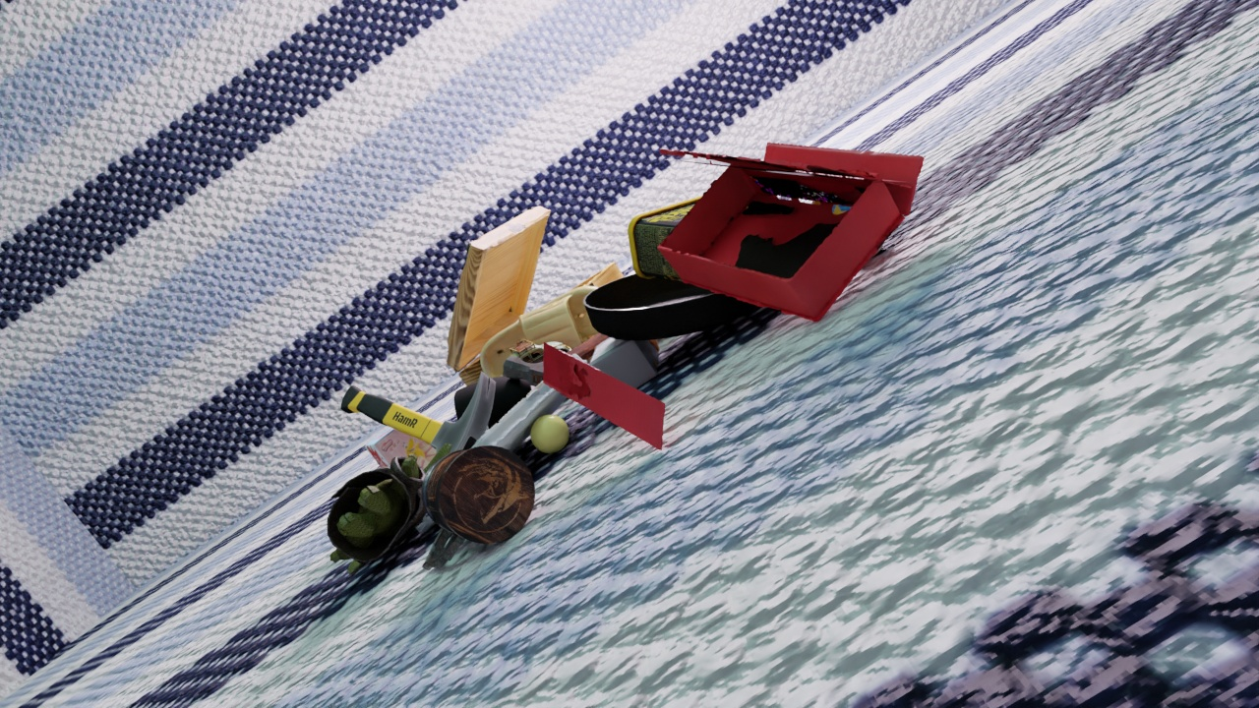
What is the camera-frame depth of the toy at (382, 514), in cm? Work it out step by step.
Opposite edges: (329, 540), (424, 482)
Actual size across the line of sight ≈ 11.9 cm
Size in the image = √((424 − 329)² + (540 − 482)²) = 111 px
Focal length ≈ 900 px
Distance = focal length × actual size ÷ size in the image = 900 × 11.9 ÷ 111 = 96.5 cm
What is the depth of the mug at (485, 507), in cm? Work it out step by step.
Opposite edges: (448, 454), (447, 561)
Actual size across the line of sight ≈ 9.3 cm
Size in the image = √((448 − 447)² + (561 − 454)²) = 107 px
Distance = focal length × actual size ÷ size in the image = 900 × 9.3 ÷ 107 = 78.2 cm
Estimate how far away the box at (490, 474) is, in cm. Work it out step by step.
Opposite edges: (582, 363), (435, 522)
Actual size across the line of sight ≈ 23.8 cm
Size in the image = √((582 − 435)² + (522 − 363)²) = 217 px
Distance = focal length × actual size ÷ size in the image = 900 × 23.8 ÷ 217 = 98.7 cm
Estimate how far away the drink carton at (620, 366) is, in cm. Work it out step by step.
Opposite edges: (599, 344), (656, 374)
Actual size across the line of sight ≈ 7.4 cm
Size in the image = √((656 − 599)² + (374 − 344)²) = 64 px
Distance = focal length × actual size ÷ size in the image = 900 × 7.4 ÷ 64 = 104.1 cm
